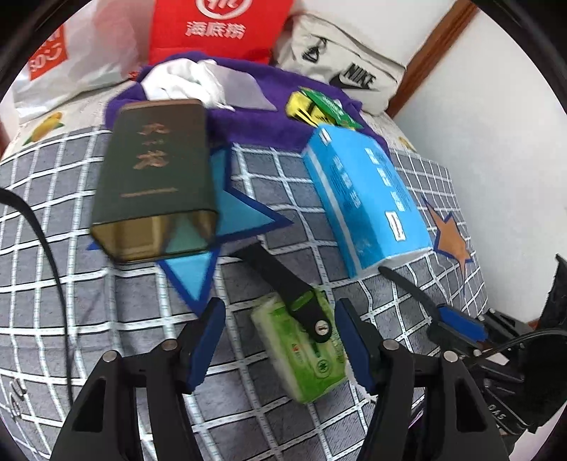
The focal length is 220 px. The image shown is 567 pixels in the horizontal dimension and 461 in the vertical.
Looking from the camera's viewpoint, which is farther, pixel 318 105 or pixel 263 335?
pixel 318 105

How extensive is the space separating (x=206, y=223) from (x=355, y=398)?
187mm

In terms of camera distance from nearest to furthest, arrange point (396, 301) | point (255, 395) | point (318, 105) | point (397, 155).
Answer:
point (255, 395), point (396, 301), point (318, 105), point (397, 155)

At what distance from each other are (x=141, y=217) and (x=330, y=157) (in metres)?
0.175

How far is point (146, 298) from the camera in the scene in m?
0.130

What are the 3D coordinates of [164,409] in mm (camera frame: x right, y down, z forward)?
(-33, 47, 43)

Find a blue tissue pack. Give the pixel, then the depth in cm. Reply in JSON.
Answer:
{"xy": [368, 199], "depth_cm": 17.0}

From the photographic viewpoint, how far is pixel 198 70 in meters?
0.191

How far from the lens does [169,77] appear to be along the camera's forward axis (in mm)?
154

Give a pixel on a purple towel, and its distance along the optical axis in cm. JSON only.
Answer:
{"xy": [248, 117], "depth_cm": 19.4}

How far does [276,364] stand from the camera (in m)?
0.136

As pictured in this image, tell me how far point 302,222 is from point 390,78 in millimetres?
491

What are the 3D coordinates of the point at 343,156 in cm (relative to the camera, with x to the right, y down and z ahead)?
(6.0, -8.5, 18.7)

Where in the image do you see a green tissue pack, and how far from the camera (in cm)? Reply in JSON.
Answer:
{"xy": [304, 351], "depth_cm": 13.0}

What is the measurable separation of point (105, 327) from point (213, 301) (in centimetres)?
8.8

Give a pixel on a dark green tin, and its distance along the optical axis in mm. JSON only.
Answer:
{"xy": [156, 177], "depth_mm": 104}

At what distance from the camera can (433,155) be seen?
539mm

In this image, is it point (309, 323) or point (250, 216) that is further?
point (250, 216)

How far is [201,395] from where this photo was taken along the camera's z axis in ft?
0.377

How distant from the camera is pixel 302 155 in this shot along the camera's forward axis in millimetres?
247

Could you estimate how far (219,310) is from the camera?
0.106m
